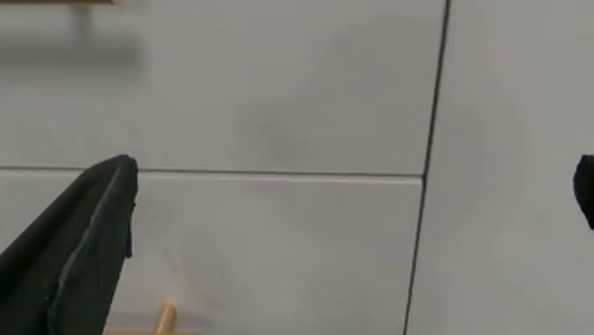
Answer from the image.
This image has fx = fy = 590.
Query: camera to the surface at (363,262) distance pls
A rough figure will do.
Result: 0.32 metres
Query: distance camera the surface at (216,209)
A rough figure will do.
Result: 0.30 metres
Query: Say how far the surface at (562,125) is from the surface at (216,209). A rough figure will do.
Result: 0.17 metres
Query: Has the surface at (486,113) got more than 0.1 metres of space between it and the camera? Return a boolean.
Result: True
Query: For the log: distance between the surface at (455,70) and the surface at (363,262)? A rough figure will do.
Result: 0.13 metres
